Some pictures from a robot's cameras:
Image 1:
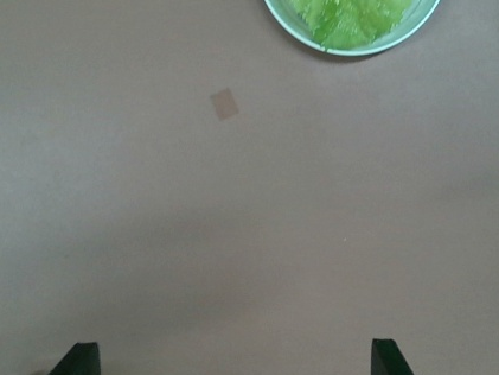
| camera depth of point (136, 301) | 0.538 meters |
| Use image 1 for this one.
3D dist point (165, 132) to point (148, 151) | 0.028 meters |
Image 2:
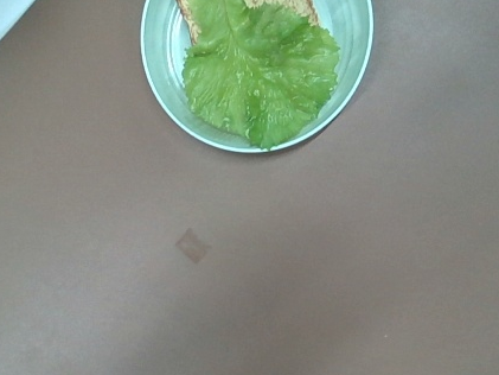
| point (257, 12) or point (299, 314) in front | Point (257, 12) |
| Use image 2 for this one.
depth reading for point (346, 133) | 0.419 meters |
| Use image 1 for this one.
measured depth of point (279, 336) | 0.533 meters |
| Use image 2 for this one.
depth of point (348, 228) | 0.426 meters |
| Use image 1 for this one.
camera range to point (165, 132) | 0.511 meters |
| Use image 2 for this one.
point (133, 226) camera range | 0.451 meters |
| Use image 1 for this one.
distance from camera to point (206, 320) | 0.536 meters |
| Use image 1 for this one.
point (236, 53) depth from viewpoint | 0.495 meters |
